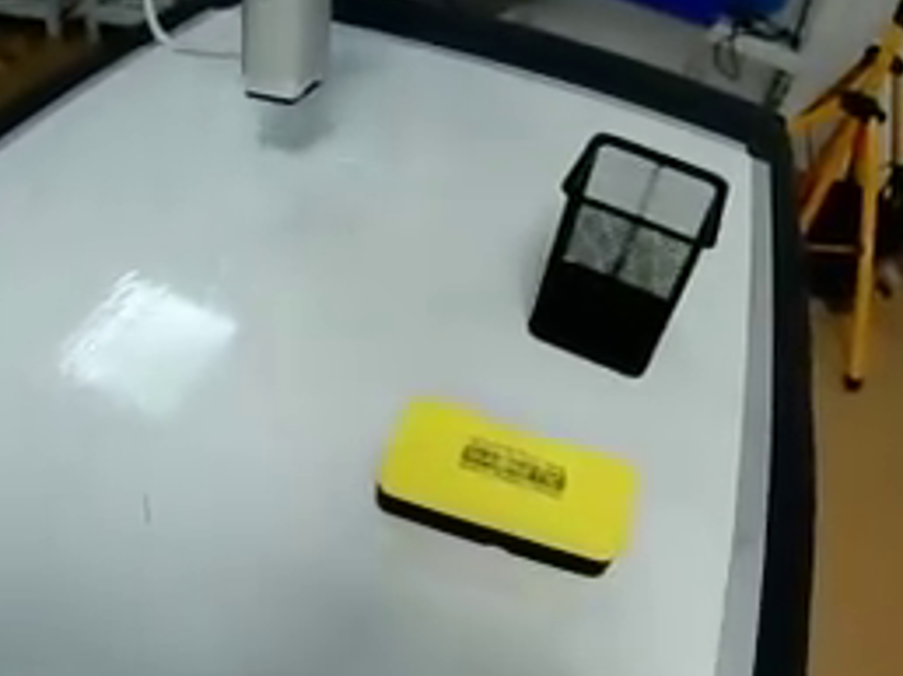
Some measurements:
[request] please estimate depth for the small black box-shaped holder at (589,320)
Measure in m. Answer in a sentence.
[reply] The small black box-shaped holder at (589,320) sits 0.40 m from the camera.
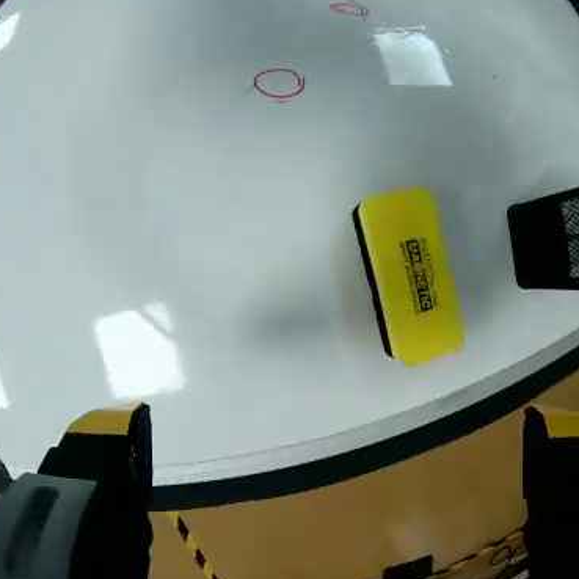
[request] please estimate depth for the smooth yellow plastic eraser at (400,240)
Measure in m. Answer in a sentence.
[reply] The smooth yellow plastic eraser at (400,240) sits 0.20 m from the camera.
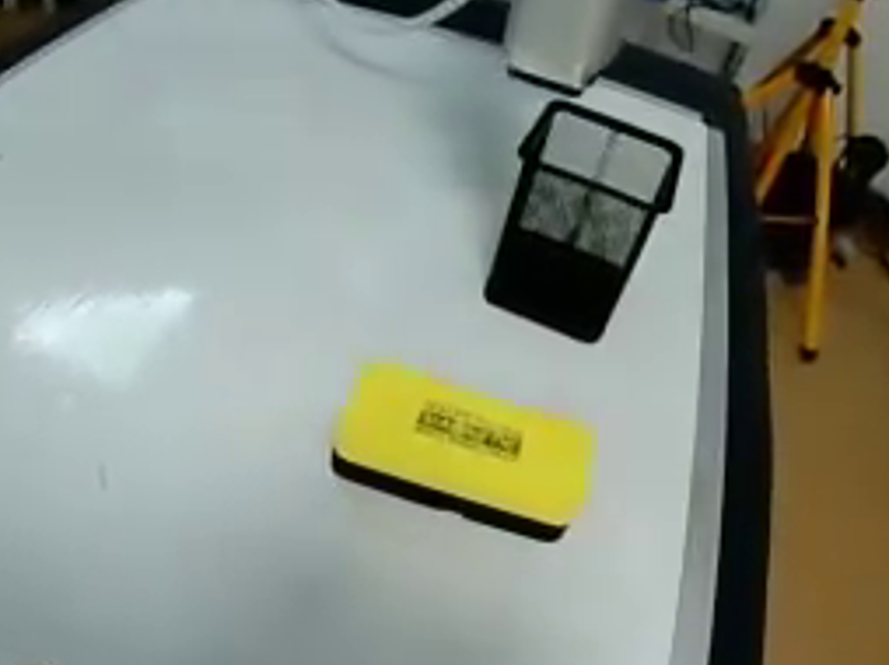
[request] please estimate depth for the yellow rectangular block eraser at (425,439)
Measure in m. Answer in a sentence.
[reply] The yellow rectangular block eraser at (425,439) sits 0.31 m from the camera.
